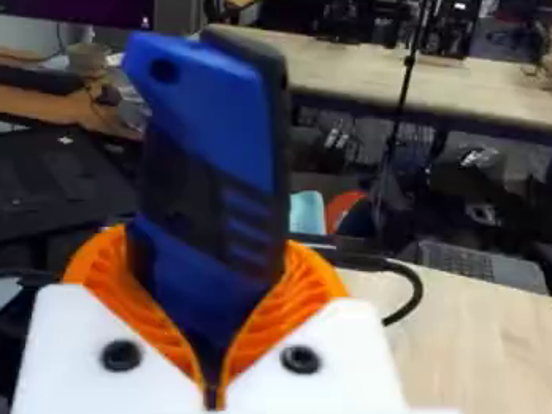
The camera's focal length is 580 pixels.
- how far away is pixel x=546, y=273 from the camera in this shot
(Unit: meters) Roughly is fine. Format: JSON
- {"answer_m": 2.31}
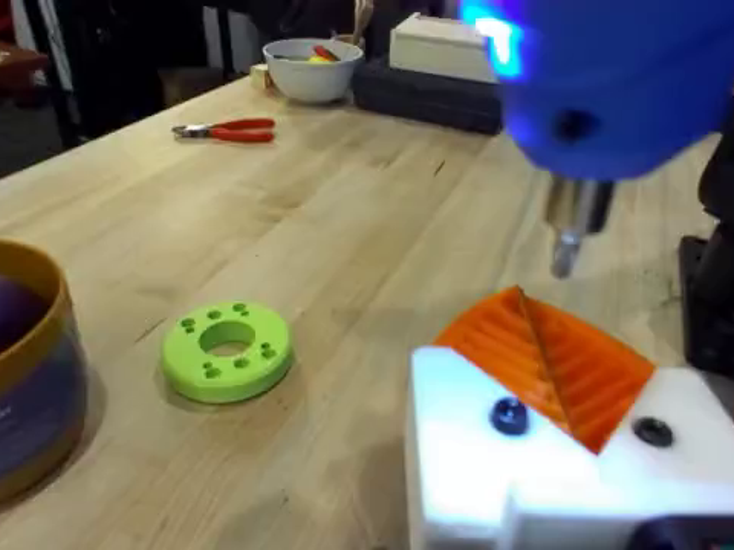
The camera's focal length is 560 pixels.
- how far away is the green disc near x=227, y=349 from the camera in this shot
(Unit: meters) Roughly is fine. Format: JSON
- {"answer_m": 0.41}
